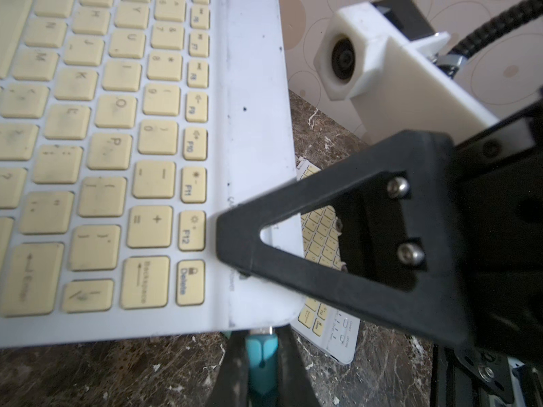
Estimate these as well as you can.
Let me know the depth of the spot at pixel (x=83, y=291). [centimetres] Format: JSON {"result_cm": 7}
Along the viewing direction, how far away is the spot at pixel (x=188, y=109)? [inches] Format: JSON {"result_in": 4}
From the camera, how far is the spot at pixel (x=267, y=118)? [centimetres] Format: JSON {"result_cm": 11}
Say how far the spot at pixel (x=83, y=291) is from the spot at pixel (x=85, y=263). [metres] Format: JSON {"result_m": 0.01}
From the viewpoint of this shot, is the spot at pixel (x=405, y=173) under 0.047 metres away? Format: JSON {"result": false}
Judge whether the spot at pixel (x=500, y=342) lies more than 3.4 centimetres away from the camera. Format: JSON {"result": true}
